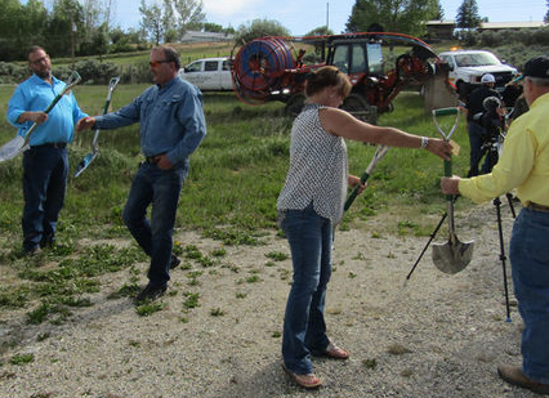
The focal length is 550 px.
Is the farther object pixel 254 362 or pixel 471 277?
pixel 471 277

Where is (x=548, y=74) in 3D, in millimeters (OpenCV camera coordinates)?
(1552, -715, 3277)

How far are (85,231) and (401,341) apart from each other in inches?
161

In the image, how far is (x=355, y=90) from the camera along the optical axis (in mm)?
15888

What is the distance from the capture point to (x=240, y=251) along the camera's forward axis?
6136mm

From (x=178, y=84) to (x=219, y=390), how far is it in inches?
100

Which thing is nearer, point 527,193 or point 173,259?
point 527,193

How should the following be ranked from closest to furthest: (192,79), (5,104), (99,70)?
(5,104)
(192,79)
(99,70)

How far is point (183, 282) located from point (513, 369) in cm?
285

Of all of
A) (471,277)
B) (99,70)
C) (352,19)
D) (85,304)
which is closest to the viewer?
(85,304)

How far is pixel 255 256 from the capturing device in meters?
5.97

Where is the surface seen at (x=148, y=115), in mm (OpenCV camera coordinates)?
(-1090, -726, 4663)

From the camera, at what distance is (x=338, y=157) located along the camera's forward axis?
3.39 meters

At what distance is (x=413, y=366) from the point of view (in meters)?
3.77

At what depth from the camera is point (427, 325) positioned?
4389mm

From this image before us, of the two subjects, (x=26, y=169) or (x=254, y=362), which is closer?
(x=254, y=362)

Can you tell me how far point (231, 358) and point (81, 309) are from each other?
4.96ft

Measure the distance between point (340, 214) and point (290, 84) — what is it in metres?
13.6

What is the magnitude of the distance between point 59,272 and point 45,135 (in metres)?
1.40

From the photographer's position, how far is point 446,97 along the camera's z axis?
19.1 meters

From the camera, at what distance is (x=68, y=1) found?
160ft

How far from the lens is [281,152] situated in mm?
10899

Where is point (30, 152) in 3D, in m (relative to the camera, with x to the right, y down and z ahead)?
(-2.54, -0.48, 5.48)
